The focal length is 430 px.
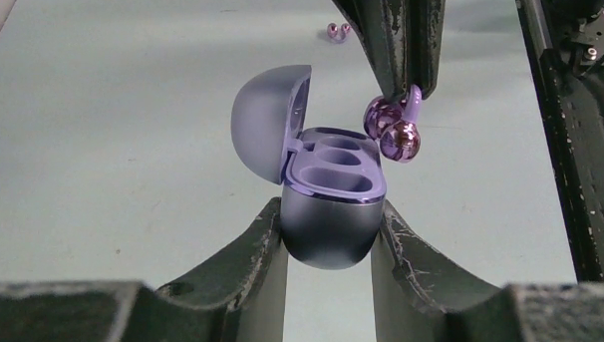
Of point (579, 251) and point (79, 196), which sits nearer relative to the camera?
point (579, 251)

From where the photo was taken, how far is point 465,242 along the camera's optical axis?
0.416 metres

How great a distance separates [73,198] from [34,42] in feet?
0.839

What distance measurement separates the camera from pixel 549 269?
15.57 inches

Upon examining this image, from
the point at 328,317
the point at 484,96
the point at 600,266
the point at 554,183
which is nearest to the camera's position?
the point at 328,317

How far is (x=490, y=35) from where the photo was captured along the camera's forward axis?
523 mm

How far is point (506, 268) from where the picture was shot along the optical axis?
0.401 metres

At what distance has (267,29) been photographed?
0.565m

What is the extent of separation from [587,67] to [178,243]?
503mm

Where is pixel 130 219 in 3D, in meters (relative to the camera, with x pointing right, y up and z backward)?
(-0.179, -0.051, -0.470)

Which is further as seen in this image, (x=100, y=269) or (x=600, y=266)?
(x=100, y=269)

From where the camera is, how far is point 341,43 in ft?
1.775

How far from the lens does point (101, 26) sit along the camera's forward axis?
1.964ft

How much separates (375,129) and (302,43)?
438 millimetres

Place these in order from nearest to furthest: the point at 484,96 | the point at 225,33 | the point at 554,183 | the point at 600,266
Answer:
the point at 600,266 → the point at 554,183 → the point at 484,96 → the point at 225,33

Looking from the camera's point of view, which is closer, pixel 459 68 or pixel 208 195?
pixel 208 195

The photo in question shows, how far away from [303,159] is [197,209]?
0.372 meters

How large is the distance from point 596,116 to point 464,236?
21.4cm

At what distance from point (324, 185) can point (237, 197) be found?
36.4cm

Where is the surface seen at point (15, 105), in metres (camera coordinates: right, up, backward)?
(-0.351, 0.082, -0.554)

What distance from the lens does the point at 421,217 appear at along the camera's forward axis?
1.418ft

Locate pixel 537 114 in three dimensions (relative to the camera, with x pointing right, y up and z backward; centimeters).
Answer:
(27.1, 6.5, -46.7)

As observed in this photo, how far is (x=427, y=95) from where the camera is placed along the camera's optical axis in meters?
0.137
